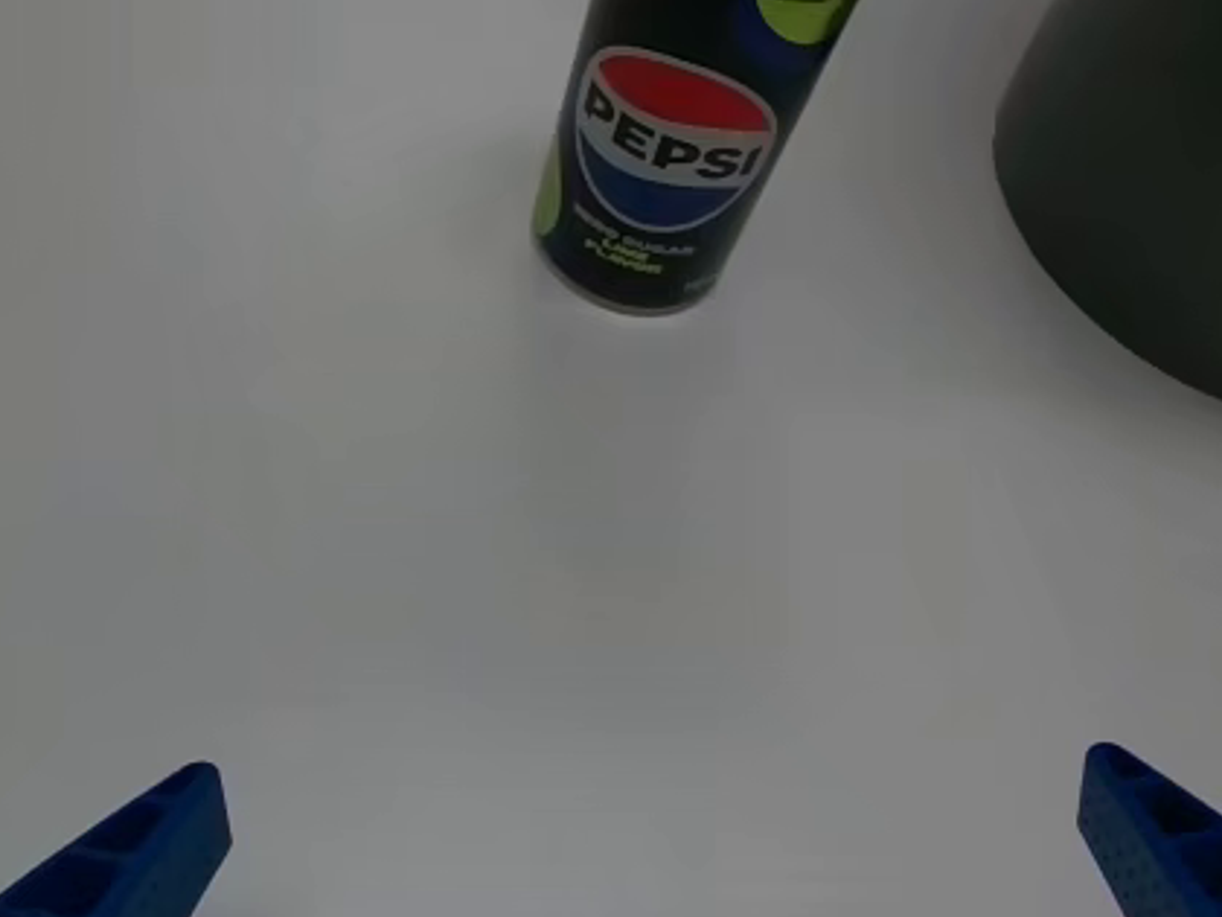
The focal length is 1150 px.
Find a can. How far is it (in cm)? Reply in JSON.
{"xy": [699, 62], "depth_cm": 22.7}
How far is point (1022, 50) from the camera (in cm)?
40.5
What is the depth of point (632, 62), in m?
0.234
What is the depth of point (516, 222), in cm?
30.2
